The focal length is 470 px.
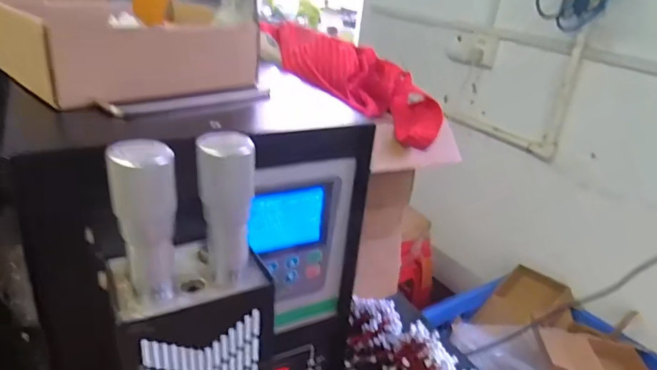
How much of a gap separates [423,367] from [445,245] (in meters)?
1.14

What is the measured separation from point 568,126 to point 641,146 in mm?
175

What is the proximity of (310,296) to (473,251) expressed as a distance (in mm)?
1285

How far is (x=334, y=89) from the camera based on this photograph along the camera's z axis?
18.95 inches

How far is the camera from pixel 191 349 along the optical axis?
0.657ft

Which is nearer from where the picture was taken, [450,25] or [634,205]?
[634,205]

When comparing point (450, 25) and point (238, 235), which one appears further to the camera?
point (450, 25)

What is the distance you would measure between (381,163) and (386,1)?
1.41 m

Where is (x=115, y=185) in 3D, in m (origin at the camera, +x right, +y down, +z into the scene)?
(-0.078, 0.000, 0.171)

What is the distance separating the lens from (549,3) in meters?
1.14

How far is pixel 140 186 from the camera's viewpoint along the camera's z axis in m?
0.17

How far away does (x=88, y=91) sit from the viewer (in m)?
0.33

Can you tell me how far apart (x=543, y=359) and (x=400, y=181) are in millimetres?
698

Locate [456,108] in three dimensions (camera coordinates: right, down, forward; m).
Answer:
(0.433, -0.257, 1.578)

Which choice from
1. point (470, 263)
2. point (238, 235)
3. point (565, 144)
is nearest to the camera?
point (238, 235)

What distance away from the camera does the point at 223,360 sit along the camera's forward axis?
211mm

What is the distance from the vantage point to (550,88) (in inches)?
49.49

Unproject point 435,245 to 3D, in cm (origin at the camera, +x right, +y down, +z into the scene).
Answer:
(37.5, 21.2, 164.1)

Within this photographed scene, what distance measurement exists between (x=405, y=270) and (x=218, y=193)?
1251mm

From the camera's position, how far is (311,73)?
47.5 cm

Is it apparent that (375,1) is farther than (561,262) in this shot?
Yes

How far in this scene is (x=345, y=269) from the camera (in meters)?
0.40

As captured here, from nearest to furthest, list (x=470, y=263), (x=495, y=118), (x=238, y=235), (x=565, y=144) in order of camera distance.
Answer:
(x=238, y=235), (x=565, y=144), (x=495, y=118), (x=470, y=263)
